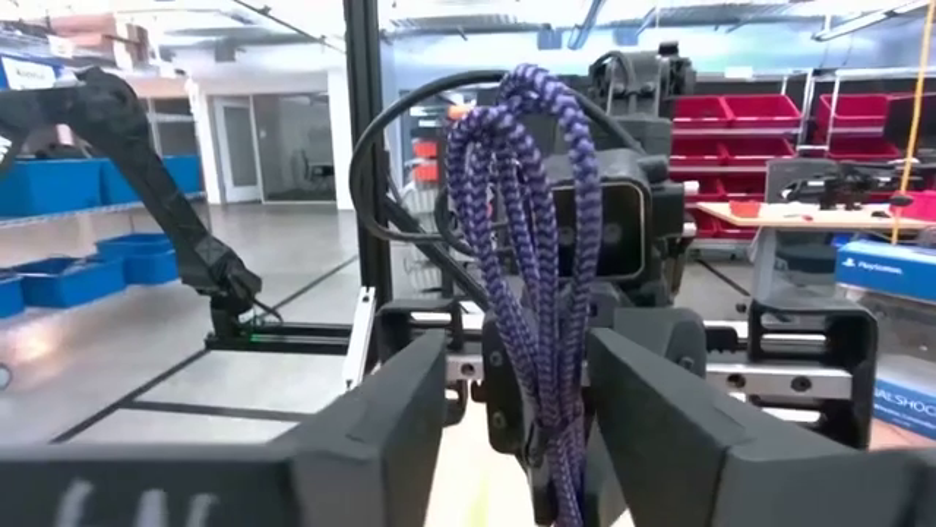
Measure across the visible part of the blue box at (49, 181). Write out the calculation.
True size ~ 26.9 cm
Opposite edges: (49, 160), (51, 212)
Apparent size = sqrt((51 - 49)**2 + (212 - 160)**2) = 52 px
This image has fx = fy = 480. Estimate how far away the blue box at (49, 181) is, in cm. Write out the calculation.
Depth = focal length * true size / apparent size = 480 * 26.9 / 52 = 248.3 cm
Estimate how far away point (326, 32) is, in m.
4.612
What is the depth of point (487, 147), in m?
0.088
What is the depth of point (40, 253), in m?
2.824
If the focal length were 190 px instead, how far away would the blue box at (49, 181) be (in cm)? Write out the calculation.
Depth = focal length * true size / apparent size = 190 * 26.9 / 52 = 98.3 cm
